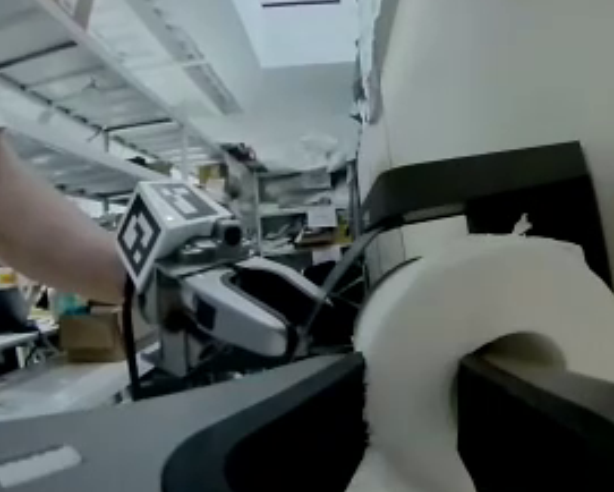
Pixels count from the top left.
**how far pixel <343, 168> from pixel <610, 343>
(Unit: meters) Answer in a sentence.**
It comes to 3.627 meters.

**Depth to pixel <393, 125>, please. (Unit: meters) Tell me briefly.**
About 0.716 meters from the camera.

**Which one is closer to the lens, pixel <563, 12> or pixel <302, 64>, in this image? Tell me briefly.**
Should be pixel <563, 12>.

